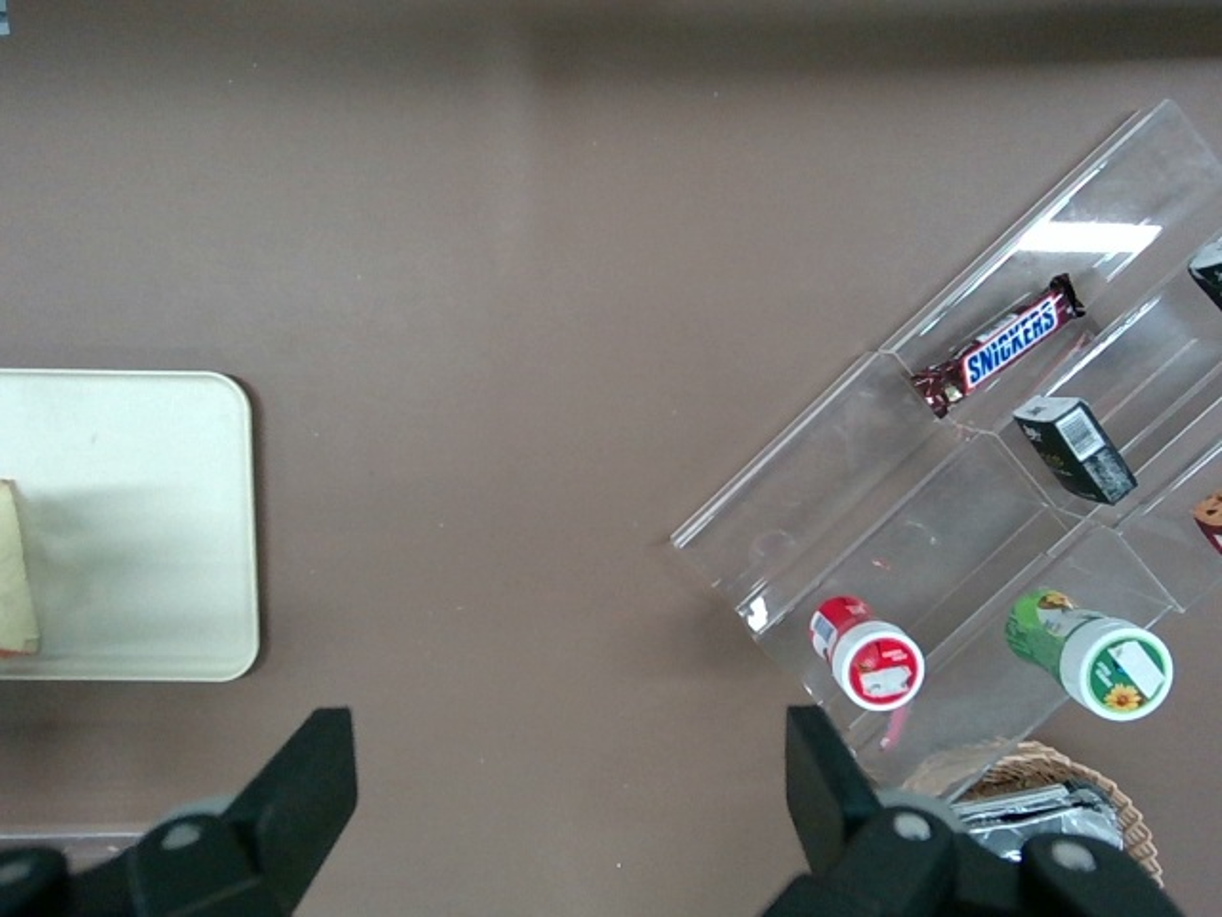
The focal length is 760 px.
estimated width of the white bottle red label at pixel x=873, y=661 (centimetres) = 4.6
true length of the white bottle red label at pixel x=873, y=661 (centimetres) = 8.2
